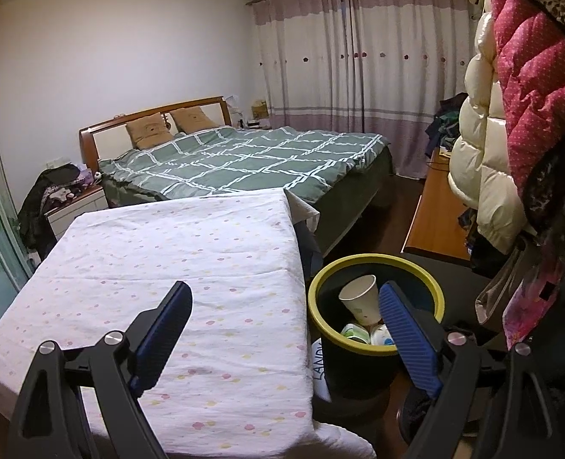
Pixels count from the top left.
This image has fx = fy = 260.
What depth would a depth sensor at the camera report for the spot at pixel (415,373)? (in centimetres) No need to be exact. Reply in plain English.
It's roughly 8 centimeters from the lens.
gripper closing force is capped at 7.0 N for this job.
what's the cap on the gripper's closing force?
the closing force is capped at 7.0 N.
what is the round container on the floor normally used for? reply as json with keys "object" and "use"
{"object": "bin", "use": "holding trash or other discarded items"}
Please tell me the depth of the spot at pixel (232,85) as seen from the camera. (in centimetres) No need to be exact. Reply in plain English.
Approximately 323 centimeters.
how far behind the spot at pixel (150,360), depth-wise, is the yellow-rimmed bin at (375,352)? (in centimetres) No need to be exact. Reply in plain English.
That's about 24 centimeters.
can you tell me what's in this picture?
a bedroom with a bed under a green patterned cover, a surface draped in a white spotted cloth, a bin with a few things in it, and dark gripper fingers in the foreground.
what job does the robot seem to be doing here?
probably putting trash in a bin
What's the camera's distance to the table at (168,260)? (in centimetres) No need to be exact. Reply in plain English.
46 centimeters or so.
